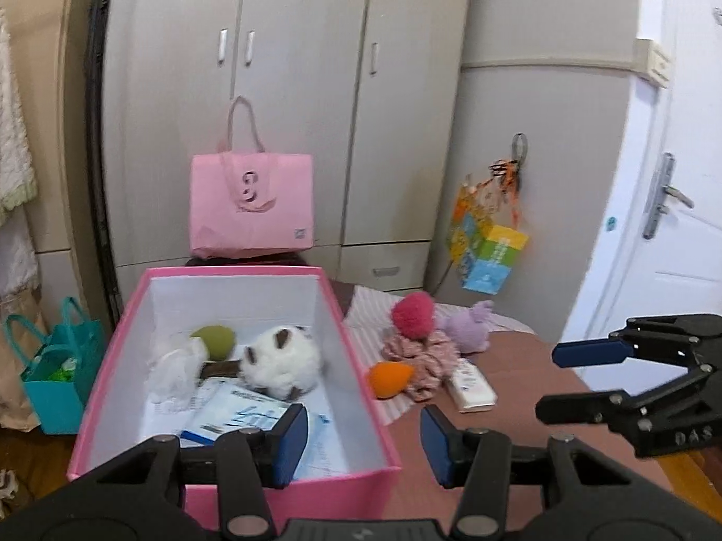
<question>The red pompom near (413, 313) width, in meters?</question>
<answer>0.053m.</answer>
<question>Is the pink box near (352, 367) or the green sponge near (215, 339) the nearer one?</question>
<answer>The pink box.</answer>
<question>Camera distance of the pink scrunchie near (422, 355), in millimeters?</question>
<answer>455mm.</answer>
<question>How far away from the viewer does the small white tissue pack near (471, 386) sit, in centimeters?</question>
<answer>44.2cm.</answer>
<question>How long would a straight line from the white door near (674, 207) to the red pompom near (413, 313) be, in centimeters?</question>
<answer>82.6cm.</answer>
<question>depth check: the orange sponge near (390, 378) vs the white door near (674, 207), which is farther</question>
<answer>The white door.</answer>
